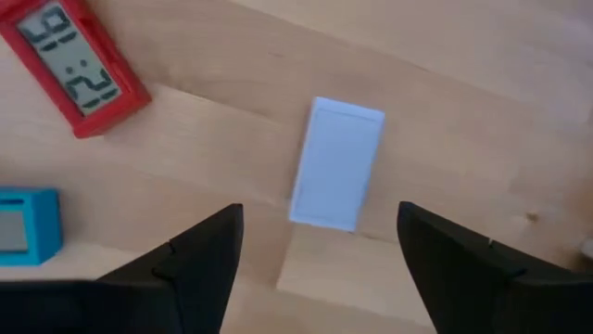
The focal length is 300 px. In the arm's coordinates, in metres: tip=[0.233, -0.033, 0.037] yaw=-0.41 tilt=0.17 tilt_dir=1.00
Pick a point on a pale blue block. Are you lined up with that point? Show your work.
Pale blue block: pixel (345, 130)
Going straight down, the gripper lands at: (314, 187)
Gap right in the image ≈ 0.014 m
Gap up in the image ≈ 0.028 m
Image right, in the arm's axes = (cos(yaw), sin(yaw)) = (cos(-0.41), sin(-0.41)) = (0.917, -0.399)
Image up, in the arm's axes = (-sin(yaw), cos(yaw)) = (0.399, 0.917)
Move = gap right × image right + gap up × image up = 0.014 × (0.917, -0.399) + 0.028 × (0.399, 0.917) = (0.024, 0.020) m
New position = tip + move = (0.233, -0.033) + (0.024, 0.020) = (0.257, -0.013) m
Distance to move = √(0.024² + 0.020²) = 0.031 m
Lined up (within 0.02 m)? 0.031 ≥ 0.02, so no
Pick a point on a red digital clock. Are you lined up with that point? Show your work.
Red digital clock: pixel (52, 31)
Going straight down, the gripper lands at: (314, 187)
Gap right in the image ≈ -0.116 m
Gap up in the image ≈ 0.072 m
Image right, in the arm's axes = (cos(yaw), sin(yaw)) = (cos(-0.41), sin(-0.41)) = (0.917, -0.399)
Image up, in the arm's axes = (-sin(yaw), cos(yaw)) = (0.399, 0.917)
Move = gap right × image right + gap up × image up = -0.116 × (0.917, -0.399) + 0.072 × (0.399, 0.917) = (-0.078, 0.112) m
New position = tip + move = (0.233, -0.033) + (-0.078, 0.112) = (0.155, 0.079) m
Distance to move = √((-0.078)² + 0.112²) = 0.136 m
Lined up (within 0.02 m)? 0.136 ≥ 0.02, so no
